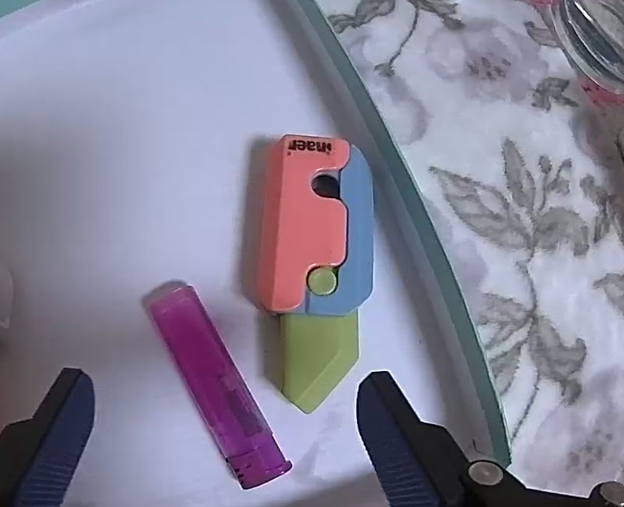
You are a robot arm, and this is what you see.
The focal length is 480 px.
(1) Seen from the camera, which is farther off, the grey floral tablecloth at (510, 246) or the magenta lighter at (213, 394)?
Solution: The grey floral tablecloth.
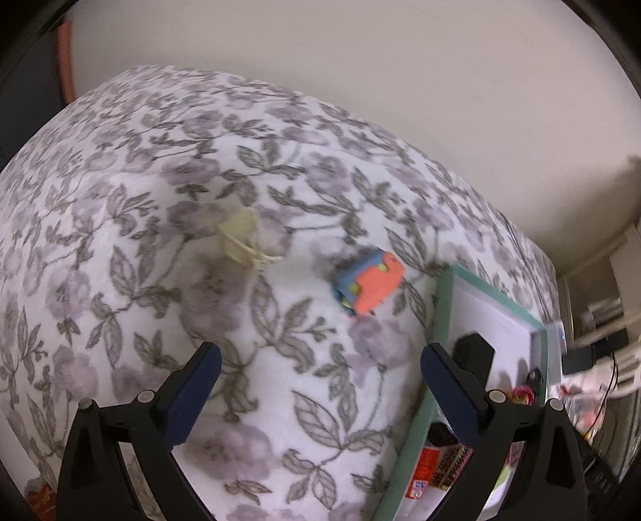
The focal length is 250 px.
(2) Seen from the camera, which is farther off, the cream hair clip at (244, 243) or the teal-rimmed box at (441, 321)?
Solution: The teal-rimmed box.
